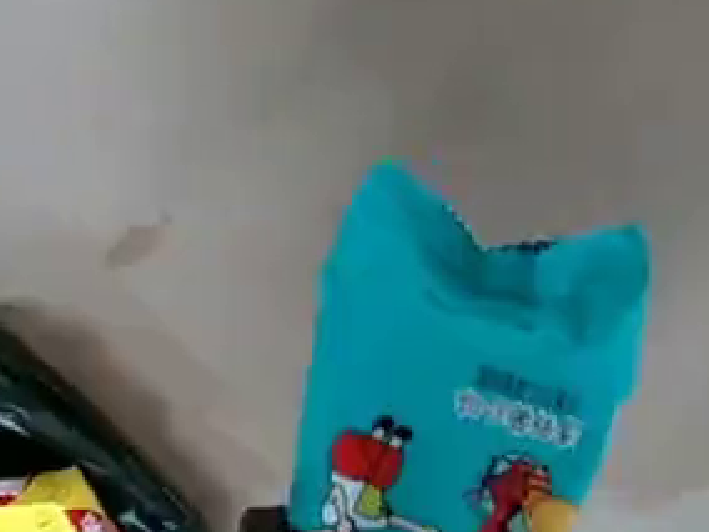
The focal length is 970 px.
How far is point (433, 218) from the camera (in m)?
0.14
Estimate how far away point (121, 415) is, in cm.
73.6
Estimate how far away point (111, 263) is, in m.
0.63
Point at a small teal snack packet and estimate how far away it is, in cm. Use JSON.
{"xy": [470, 378], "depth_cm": 13.6}
